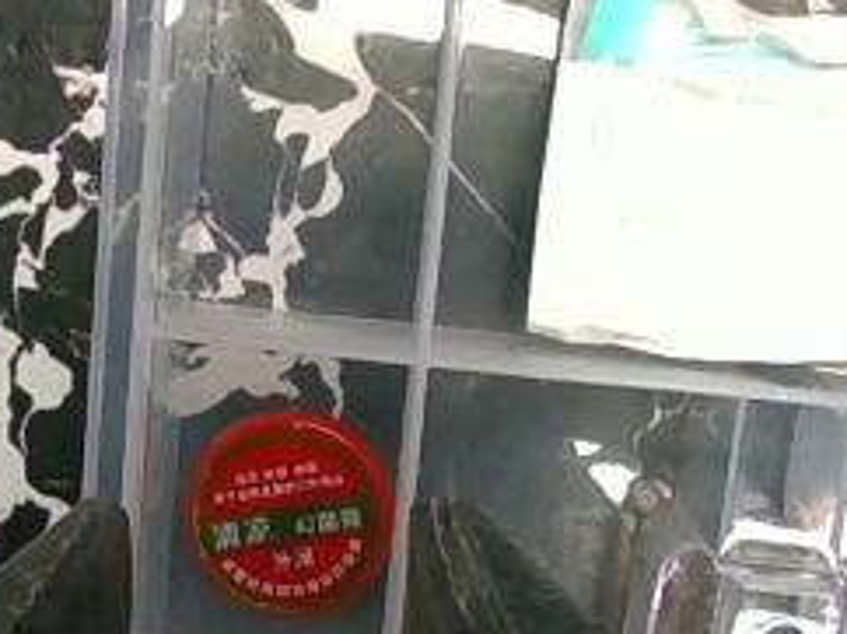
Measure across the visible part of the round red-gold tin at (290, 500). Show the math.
Real span: about 2.6 cm
Opposite edges: (290, 411), (290, 614)
Apparent span = 614 - 411 = 203 px
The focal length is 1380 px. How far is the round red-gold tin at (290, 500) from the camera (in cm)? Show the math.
Distance from the camera = focal length * real span / apparent span = 1380 * 2.6 / 203 = 17.7 cm
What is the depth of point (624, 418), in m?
0.18
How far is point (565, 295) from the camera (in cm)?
16.1
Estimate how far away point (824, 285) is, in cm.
15.6
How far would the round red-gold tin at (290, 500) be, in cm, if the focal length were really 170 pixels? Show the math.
Distance from the camera = focal length * real span / apparent span = 170 * 2.6 / 203 = 2.2 cm
